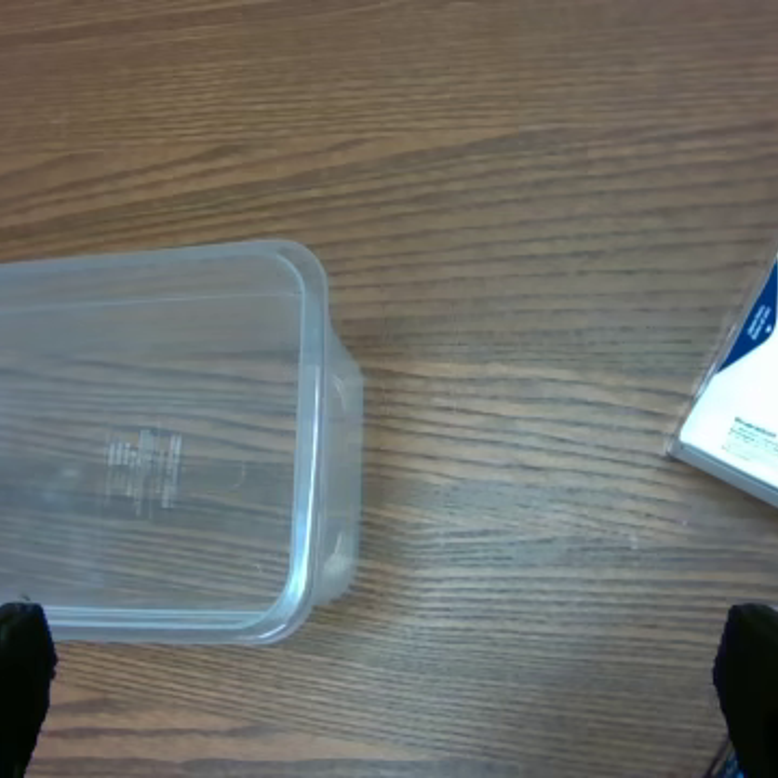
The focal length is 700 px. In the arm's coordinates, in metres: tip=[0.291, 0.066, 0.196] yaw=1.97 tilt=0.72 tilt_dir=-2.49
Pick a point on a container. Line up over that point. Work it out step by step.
Container: at (57, 433)
Going straight down, the gripper lands at: (482, 600)
Gap right in the image ≈ -0.215 m
Gap up in the image ≈ 0.079 m
Image right, in the arm's axes = (cos(yaw), sin(yaw)) = (cos(1.97), sin(1.97)) = (-0.389, 0.921)
Image up, in the arm's axes = (-sin(yaw), cos(yaw)) = (-0.921, -0.389)
Move = gap right × image right + gap up × image up = -0.215 × (-0.389, 0.921) + 0.079 × (-0.921, -0.389) = (0.011, -0.229) m
New position = tip + move = (0.291, 0.066) + (0.011, -0.229) = (0.302, -0.163) m
Distance to move = √(0.011² + (-0.229)²) = 0.229 m
Lined up before moving (within 0.02 m)? 0.229 ≥ 0.02, so no
